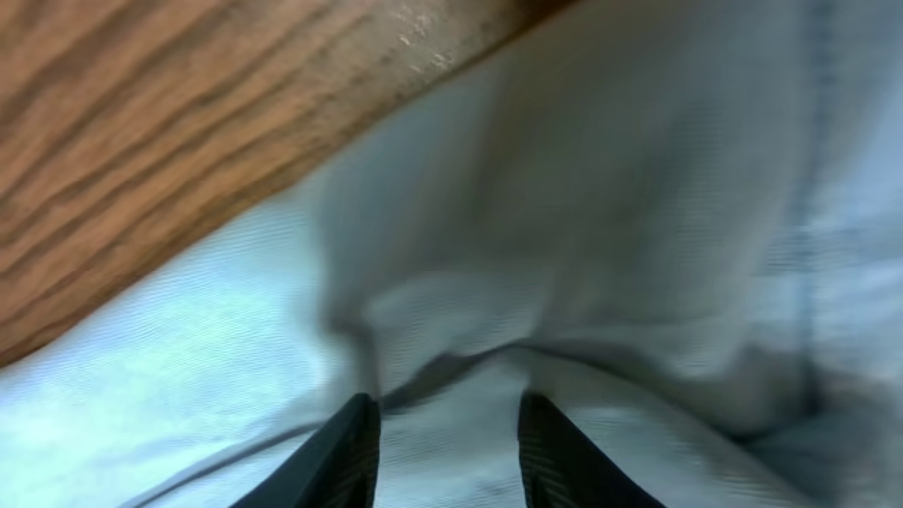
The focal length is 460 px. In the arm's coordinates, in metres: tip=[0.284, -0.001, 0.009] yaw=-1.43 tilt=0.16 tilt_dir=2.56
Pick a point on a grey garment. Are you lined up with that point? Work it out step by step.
Grey garment: pixel (600, 234)
Where the gripper would land: (455, 360)
Gap right in the image ≈ 0.027 m
Gap up in the image ≈ 0.036 m
Image right, in the arm's axes = (cos(yaw), sin(yaw)) = (cos(-1.43), sin(-1.43)) = (0.140, -0.990)
Image up, in the arm's axes = (-sin(yaw), cos(yaw)) = (0.990, 0.140)
Move = gap right * image right + gap up * image up = 0.027 * (0.140, -0.990) + 0.036 * (0.990, 0.140) = (0.039, -0.022) m
Goal = tip + move = (0.284, -0.001) + (0.039, -0.022) = (0.323, -0.023) m
Distance to move = sqrt(0.039^2 + (-0.022)^2) = 0.045 m
Lined up (within 0.02 m)? 0.045 >= 0.02, so no
